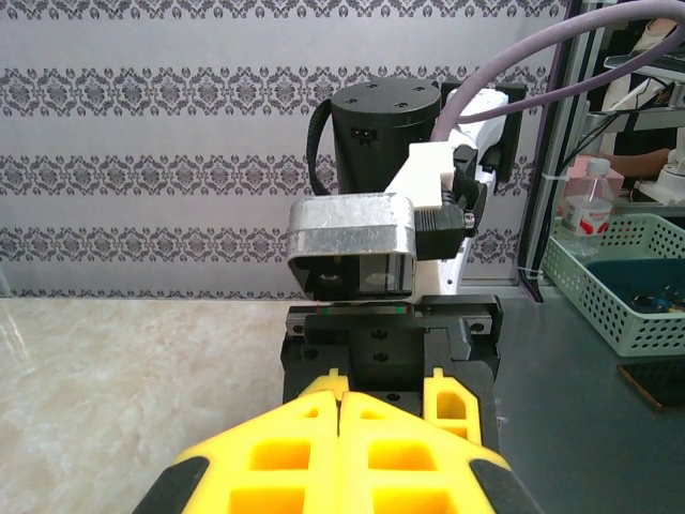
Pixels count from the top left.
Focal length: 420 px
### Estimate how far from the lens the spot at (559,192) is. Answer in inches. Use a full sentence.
Seen from the camera, the spot at (559,192) lies at a depth of 26.9 inches.

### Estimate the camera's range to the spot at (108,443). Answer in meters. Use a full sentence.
Along the camera's viewing axis, the spot at (108,443) is 0.485 meters out.

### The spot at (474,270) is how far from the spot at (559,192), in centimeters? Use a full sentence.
The spot at (559,192) and the spot at (474,270) sit about 19.6 centimeters from each other.

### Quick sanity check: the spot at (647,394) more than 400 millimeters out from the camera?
yes

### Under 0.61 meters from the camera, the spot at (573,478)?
yes

